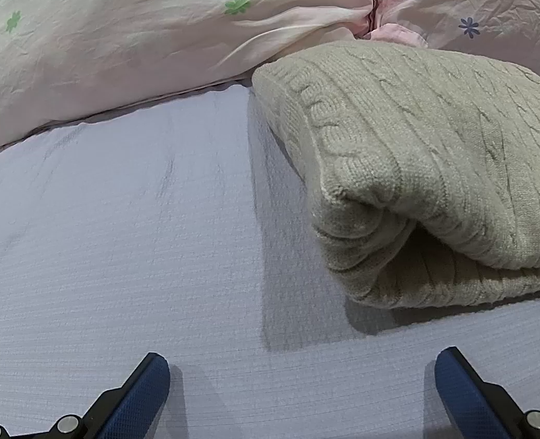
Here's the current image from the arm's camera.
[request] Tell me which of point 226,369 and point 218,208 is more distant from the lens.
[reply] point 218,208
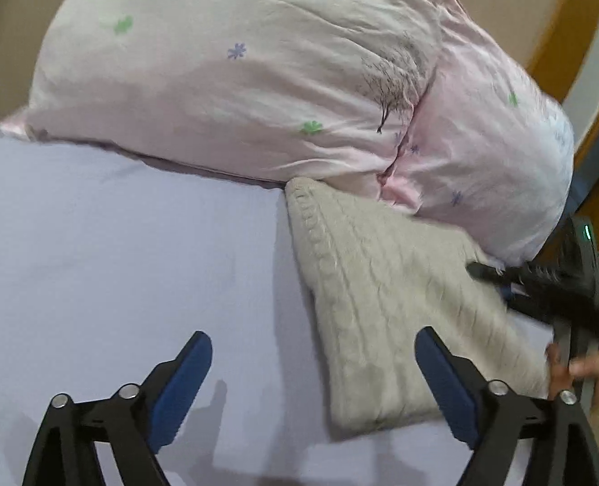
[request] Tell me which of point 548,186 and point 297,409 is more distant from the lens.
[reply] point 548,186
